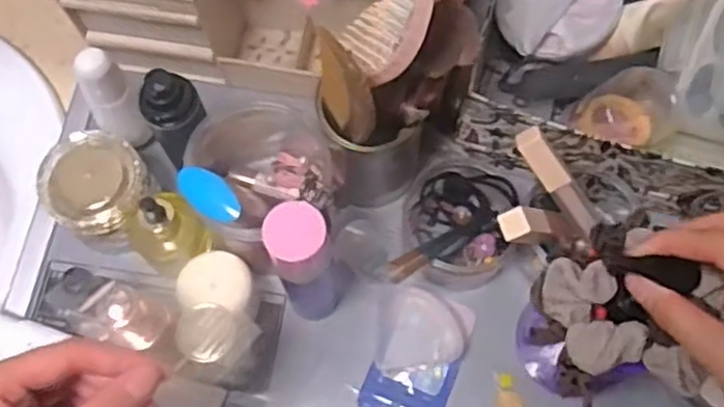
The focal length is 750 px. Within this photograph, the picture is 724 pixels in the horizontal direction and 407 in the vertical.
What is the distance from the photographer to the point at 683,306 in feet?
1.12

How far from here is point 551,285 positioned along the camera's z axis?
1.271ft

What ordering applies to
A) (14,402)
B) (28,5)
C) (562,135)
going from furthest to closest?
(28,5)
(562,135)
(14,402)

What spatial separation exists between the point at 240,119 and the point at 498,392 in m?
0.27

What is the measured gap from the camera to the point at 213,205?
0.46 meters

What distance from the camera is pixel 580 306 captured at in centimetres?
38.0

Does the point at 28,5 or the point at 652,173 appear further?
the point at 28,5

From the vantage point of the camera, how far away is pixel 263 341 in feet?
1.80

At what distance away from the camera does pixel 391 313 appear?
55.2 cm

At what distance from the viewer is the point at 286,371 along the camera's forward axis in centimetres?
54.5

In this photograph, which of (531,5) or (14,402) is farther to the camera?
(531,5)

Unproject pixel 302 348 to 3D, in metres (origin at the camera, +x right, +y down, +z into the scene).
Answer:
(-0.044, 0.106, 0.551)

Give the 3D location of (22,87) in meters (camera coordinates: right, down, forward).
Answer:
(-0.446, -0.152, 0.988)

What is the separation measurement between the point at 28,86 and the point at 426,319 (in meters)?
0.69

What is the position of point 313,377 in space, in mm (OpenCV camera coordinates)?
(-35, 126, 545)

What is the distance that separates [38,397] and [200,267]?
0.542ft

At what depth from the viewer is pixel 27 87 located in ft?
3.25

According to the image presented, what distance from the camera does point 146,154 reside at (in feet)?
1.92

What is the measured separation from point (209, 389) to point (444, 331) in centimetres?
17.3

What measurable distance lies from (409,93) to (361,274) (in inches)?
6.24

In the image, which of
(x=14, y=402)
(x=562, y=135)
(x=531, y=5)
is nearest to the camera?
(x=14, y=402)

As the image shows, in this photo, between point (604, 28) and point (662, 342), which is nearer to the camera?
point (662, 342)

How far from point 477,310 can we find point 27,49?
67.3 centimetres
